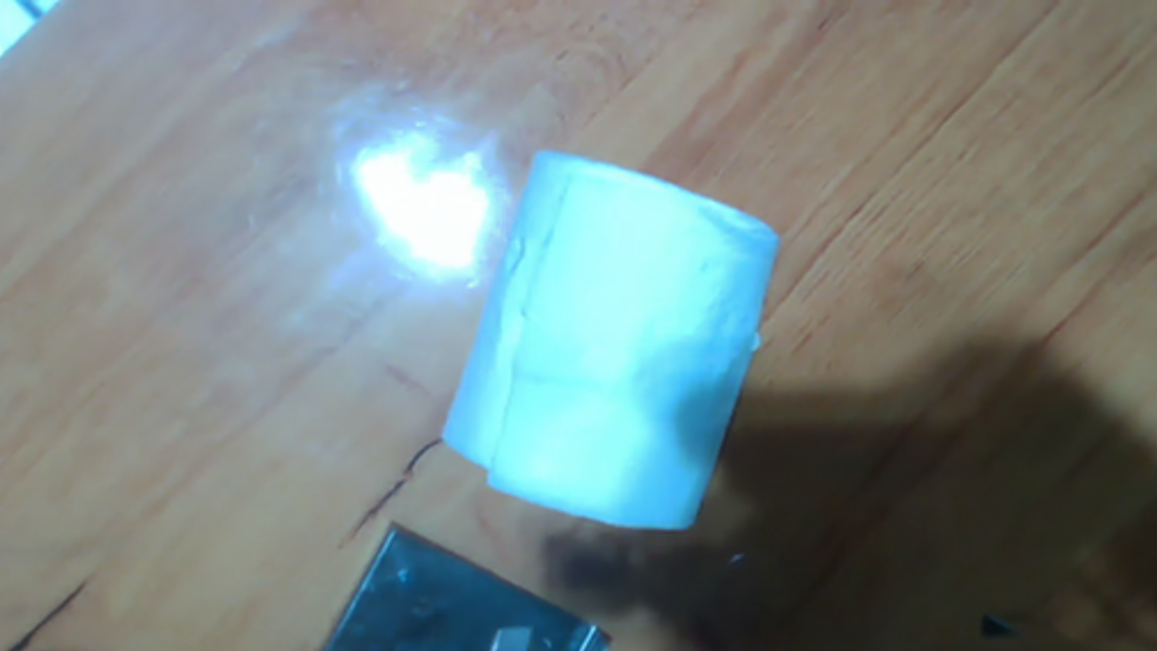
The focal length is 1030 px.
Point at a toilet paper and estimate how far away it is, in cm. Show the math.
Location: (617, 335)
Endpoints: (559, 510), (668, 184)
Size in pixels = √((668 - 559)² + (510 - 184)²) = 344 px
Physical size ≈ 10.7 cm
Depth = focal length · physical size / size in pixels = 1030 · 10.7 / 344 = 32.0 cm
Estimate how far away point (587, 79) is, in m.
0.407
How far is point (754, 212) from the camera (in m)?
0.416
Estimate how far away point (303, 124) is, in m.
0.403
